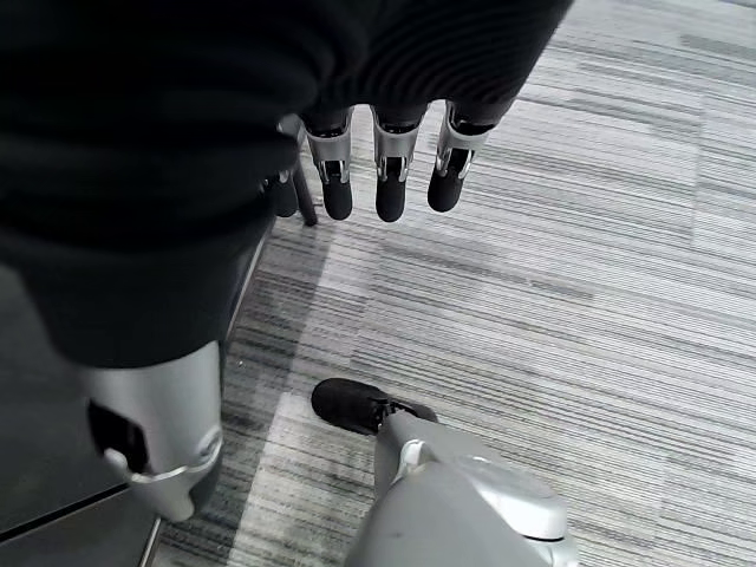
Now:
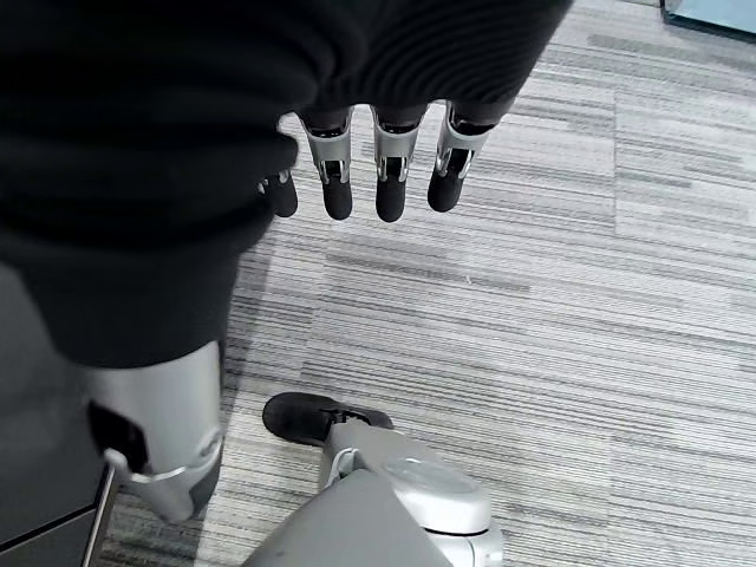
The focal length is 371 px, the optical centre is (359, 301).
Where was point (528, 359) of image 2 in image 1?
[585, 370]
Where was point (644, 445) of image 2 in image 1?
[701, 470]
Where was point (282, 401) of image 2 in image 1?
[331, 385]
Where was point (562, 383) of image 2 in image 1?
[620, 397]
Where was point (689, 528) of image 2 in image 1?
[740, 559]
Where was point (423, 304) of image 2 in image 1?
[479, 303]
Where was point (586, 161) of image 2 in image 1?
[666, 167]
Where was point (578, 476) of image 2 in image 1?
[627, 494]
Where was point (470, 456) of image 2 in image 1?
[516, 462]
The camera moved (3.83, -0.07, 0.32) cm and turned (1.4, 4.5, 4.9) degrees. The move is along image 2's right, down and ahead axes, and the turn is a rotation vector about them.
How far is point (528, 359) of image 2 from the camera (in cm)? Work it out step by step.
In image 1: (585, 370)
Lens distortion: small
Without the rotation = (585, 370) rotated by (-1.4, -4.5, -4.9) degrees = (553, 359)
Parallax in x = 553 - 528 = 25 px
Pixels from centre = 553 - 359 = 194 px
Depth = (focal length · move right - pixels from centre · move ahead) / parallax = (371 · 3.83 - 194 · 0.32) / 25 = (1420.93 - 62.08) / 25 = 1358.85 / 25 = 54.4 cm
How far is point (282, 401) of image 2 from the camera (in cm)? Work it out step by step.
In image 1: (331, 385)
Lens distortion: small
Without the rotation = (331, 385) rotated by (-1.4, -4.5, -4.9) degrees = (309, 399)
Parallax in x = 309 - 282 = 27 px
Pixels from centre = 309 - 359 = -50 px
Depth = (focal length · move right - pixels from centre · move ahead) / parallax = (371 · 3.83 - (-50) · 0.32) / 27 = (1420.93 - (-16)) / 27 = 1436.93 / 27 = 53.2 cm
